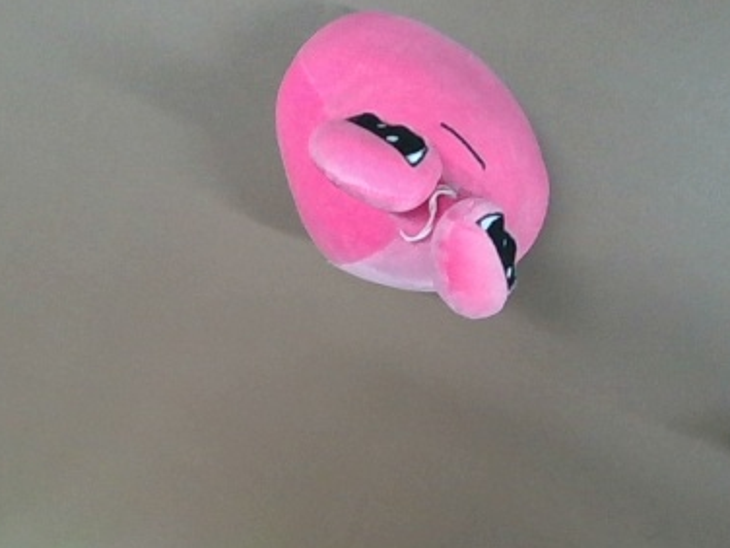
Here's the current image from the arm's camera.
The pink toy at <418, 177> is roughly 17 cm across.
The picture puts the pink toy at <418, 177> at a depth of 34 cm.
